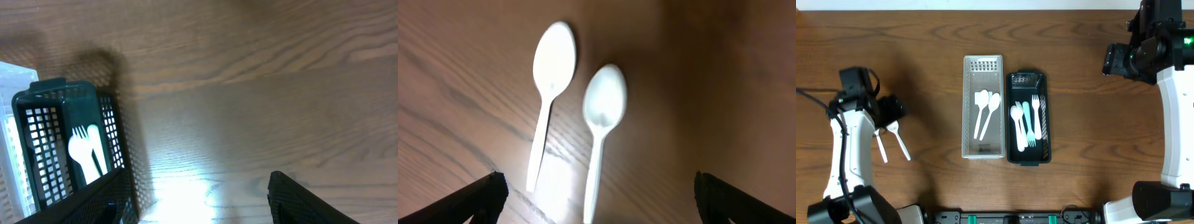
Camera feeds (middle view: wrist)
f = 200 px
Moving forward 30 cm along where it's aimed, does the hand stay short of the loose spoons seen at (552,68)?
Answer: no
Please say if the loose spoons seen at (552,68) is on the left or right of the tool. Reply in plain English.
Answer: From what I can see, left.
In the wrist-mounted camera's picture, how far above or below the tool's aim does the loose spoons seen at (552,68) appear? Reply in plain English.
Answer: A correction of 2.6 cm up.
